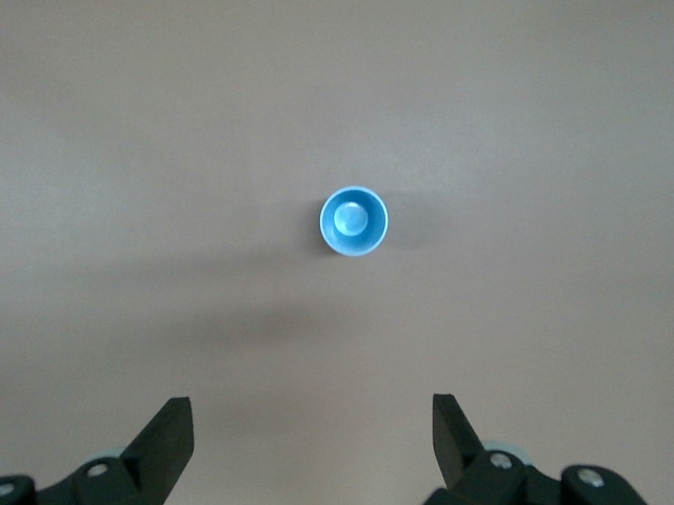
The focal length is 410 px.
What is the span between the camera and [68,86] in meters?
0.559

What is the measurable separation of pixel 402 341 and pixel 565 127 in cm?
37.6

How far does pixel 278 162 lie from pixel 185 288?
8.94 inches

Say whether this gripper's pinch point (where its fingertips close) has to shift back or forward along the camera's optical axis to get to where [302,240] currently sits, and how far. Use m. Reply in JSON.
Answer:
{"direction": "forward", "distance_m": 0.419}

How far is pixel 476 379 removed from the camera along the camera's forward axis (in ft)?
1.978

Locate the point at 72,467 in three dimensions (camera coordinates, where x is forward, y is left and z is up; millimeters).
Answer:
(626, 415, -332)

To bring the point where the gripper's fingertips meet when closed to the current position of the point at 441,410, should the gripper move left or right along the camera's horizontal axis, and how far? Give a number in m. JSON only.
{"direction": "right", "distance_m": 0.045}

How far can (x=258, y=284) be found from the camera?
591mm

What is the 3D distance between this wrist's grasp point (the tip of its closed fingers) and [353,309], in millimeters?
431

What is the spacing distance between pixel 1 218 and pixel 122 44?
304 mm

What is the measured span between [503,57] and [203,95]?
41.3cm

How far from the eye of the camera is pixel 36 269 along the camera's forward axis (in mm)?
591

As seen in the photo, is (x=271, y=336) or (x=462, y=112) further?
(x=271, y=336)

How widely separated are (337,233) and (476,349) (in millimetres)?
268

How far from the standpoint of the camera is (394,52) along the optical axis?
1.801 ft

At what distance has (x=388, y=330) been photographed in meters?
0.596

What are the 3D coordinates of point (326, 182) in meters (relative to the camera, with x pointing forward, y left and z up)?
(0.572, 0.018, 0.100)

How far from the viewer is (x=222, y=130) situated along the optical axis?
0.564 metres

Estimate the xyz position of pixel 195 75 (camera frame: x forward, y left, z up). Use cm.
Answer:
(55.5, 19.8, 24.6)

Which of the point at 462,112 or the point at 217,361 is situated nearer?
the point at 462,112

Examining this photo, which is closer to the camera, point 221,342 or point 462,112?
point 462,112

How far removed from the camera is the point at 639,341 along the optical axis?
0.594m

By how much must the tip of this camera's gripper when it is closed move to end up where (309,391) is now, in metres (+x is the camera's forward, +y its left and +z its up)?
(0.445, 0.035, -0.147)

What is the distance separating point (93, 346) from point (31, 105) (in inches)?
13.92

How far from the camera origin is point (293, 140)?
565 mm
